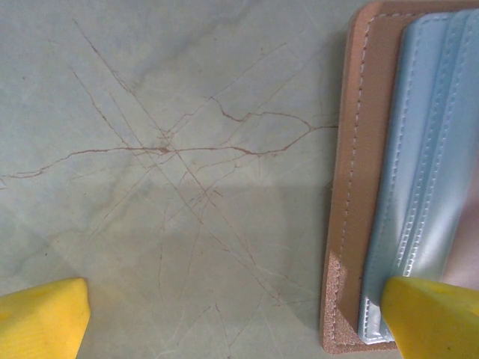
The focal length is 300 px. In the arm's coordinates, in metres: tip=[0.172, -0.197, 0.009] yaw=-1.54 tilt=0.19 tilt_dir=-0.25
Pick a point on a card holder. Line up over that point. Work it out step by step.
Card holder: at (404, 172)
Where the gripper would land: (237, 289)
Error right in the picture ≈ 0.042 m
Error up in the picture ≈ 0.041 m
Picture right, in the arm's axes = (cos(yaw), sin(yaw)) = (cos(-1.54), sin(-1.54)) = (0.031, -1.000)
Picture up, in the arm's axes = (-sin(yaw), cos(yaw)) = (1.000, 0.031)
Move = error right × picture right + error up × picture up = 0.042 × (0.031, -1.000) + 0.041 × (1.000, 0.031) = (0.042, -0.041) m
Goal = tip + move = (0.172, -0.197) + (0.042, -0.041) = (0.214, -0.238) m
Distance to move = √(0.042² + (-0.041)²) = 0.059 m
Lined up already (within 0.02 m)? 0.059 ≥ 0.02, so no
